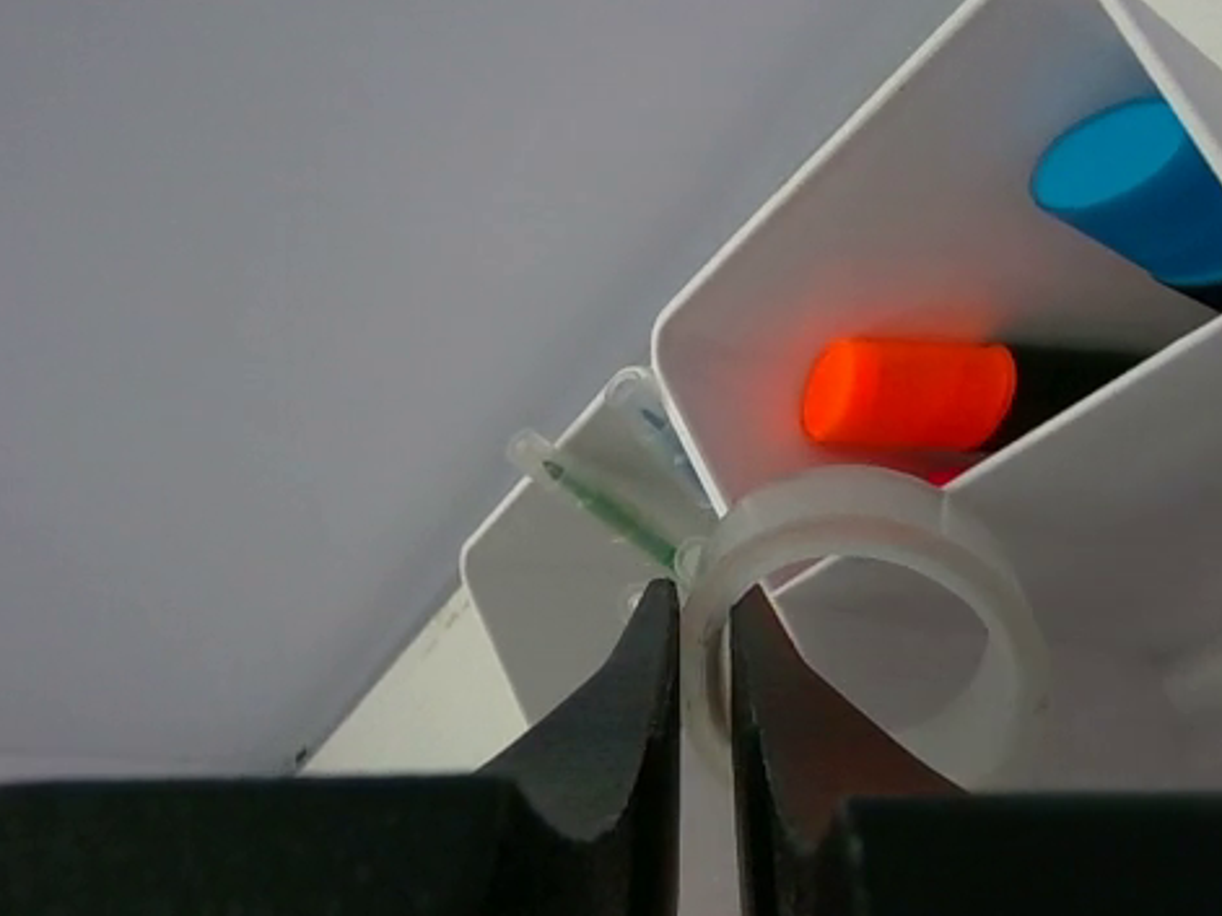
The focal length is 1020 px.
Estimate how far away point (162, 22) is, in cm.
34.7
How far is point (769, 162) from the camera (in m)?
0.43
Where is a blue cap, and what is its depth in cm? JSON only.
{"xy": [1124, 175], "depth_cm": 14.1}
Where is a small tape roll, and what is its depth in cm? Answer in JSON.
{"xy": [831, 512], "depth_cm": 14.7}
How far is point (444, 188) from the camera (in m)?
0.42
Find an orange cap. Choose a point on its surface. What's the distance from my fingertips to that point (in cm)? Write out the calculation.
Where the fingertips would meet: pixel (711, 580), depth ≈ 14.9 cm
Orange cap: pixel (875, 390), depth ≈ 18.1 cm
Ahead = object depth − fingertip depth = 18.1 − 14.9 = 3.2 cm
Right of the fingertips ≈ 2.9 cm
Down from the fingertips ≈ -3.0 cm
Total distance = √(ahead² + right² + down²) = √(3.2² + 2.9² + (-3.0)²) = 5.3 cm
